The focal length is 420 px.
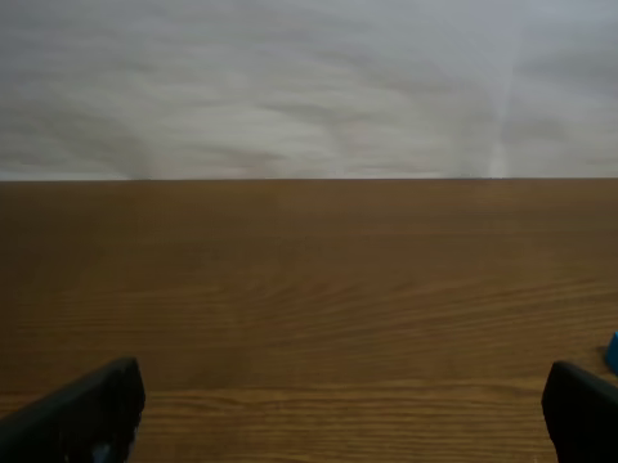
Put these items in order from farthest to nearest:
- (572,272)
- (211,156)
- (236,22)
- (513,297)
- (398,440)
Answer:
1. (211,156)
2. (236,22)
3. (572,272)
4. (513,297)
5. (398,440)

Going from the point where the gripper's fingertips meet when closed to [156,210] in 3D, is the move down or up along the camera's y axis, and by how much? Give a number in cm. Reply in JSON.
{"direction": "up", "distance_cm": 6.4}

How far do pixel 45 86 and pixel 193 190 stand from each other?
0.776ft

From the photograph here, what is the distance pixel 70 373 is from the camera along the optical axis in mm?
330

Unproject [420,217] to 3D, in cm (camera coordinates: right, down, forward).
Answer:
(14.4, -1.7, 52.9)

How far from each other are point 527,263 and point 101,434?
1.461 ft

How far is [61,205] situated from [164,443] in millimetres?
431

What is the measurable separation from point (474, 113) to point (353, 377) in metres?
0.446

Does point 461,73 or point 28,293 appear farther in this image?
point 461,73

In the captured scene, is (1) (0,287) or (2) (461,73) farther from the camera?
(2) (461,73)

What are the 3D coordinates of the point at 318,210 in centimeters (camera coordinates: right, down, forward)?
(1.4, -2.8, 55.4)

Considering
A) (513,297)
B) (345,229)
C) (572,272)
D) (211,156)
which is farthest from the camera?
(211,156)

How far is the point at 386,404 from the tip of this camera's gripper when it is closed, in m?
0.219

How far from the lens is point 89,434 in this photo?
0.084 meters

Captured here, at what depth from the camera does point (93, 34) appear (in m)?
0.554

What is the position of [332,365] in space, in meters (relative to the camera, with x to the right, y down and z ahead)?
(0.019, 0.105, 0.324)

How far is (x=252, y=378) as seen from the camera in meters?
0.318

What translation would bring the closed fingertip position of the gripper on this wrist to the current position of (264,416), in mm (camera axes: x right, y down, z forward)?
(-37, 91, 193)

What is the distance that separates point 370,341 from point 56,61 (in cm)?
54.7

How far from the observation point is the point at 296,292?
40.6cm

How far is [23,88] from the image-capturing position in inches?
23.24

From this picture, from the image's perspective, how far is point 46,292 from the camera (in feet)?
1.373

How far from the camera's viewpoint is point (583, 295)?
1.266 ft

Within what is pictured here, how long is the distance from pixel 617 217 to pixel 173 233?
56.6 cm

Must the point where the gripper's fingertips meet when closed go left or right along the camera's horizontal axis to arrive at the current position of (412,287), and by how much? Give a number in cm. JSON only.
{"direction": "right", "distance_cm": 9.5}

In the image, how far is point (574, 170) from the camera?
62.7cm

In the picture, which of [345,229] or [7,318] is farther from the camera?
[345,229]
